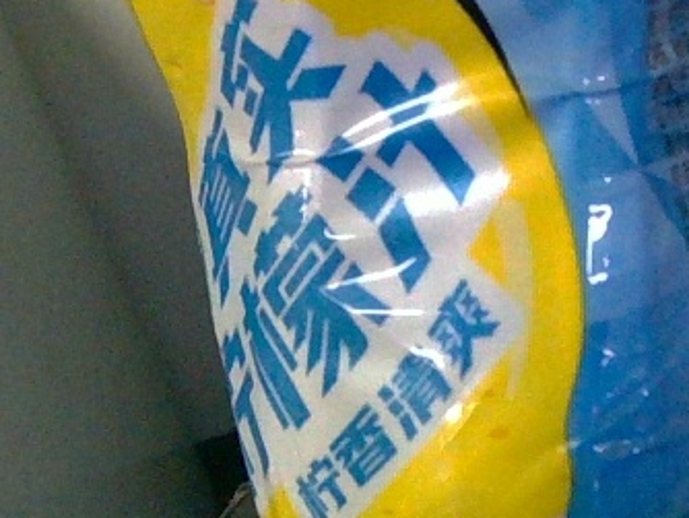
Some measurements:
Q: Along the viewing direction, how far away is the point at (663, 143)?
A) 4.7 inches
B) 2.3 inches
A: B) 2.3 inches
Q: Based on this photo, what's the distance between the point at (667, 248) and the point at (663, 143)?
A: 0.3 inches
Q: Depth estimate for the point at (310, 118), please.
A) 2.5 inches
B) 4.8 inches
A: A) 2.5 inches
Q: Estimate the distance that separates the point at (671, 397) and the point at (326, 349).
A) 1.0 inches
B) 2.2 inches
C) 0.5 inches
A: A) 1.0 inches
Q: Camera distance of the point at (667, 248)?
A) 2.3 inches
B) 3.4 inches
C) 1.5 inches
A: A) 2.3 inches
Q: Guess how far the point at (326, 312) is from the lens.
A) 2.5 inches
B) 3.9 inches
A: A) 2.5 inches
